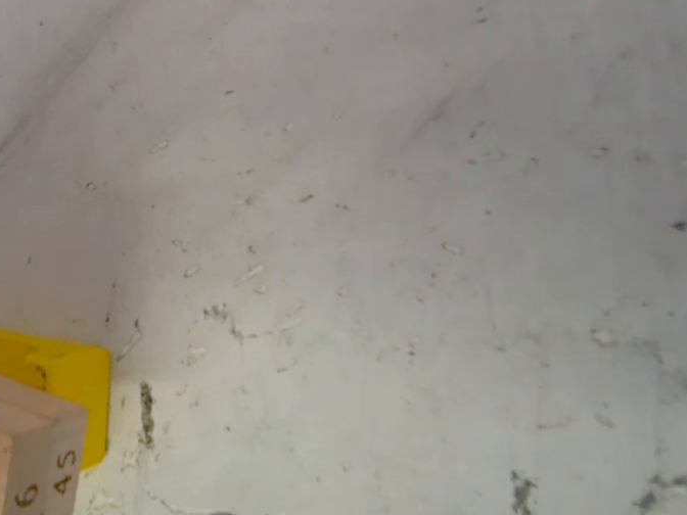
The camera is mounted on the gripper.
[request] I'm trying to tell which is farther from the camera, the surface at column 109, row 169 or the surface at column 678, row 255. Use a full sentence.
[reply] Out of the surface at column 109, row 169 and the surface at column 678, row 255, the one further from the camera is the surface at column 109, row 169.
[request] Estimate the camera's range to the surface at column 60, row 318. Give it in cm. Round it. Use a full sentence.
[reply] From where the picture was taken, the surface at column 60, row 318 is about 19 centimetres away.
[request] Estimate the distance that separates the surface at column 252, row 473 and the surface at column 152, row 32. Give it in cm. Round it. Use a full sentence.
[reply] The surface at column 152, row 32 lies at a distance from the surface at column 252, row 473 of about 11 centimetres.
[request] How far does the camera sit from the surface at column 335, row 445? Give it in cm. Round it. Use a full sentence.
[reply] From the look of it, the surface at column 335, row 445 is 17 centimetres from the camera.
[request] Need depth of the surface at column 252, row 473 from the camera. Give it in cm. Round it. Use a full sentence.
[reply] The camera sees the surface at column 252, row 473 at a depth of 17 centimetres.
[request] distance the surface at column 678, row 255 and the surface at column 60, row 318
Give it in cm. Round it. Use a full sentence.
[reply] The surface at column 60, row 318 lies at a distance from the surface at column 678, row 255 of about 14 centimetres.
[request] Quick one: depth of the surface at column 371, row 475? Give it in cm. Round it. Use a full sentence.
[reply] The z-distance from the camera to the surface at column 371, row 475 is 17 centimetres.
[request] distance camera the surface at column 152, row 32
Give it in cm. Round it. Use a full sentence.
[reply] The distance from the camera to the surface at column 152, row 32 is 18 centimetres.
